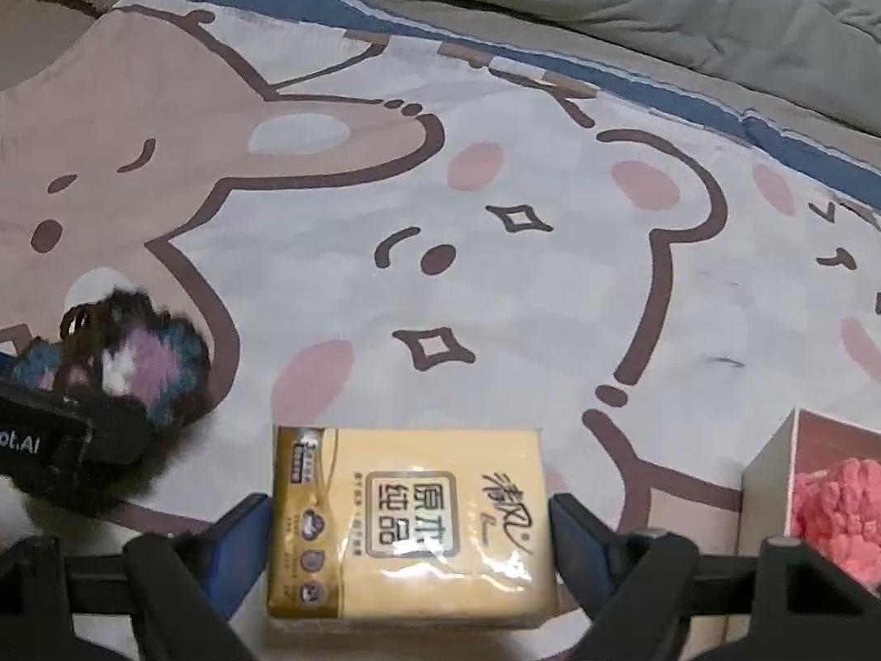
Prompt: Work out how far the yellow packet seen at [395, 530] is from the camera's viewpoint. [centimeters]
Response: about 13.2 cm

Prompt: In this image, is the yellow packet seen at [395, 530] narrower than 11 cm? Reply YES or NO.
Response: YES

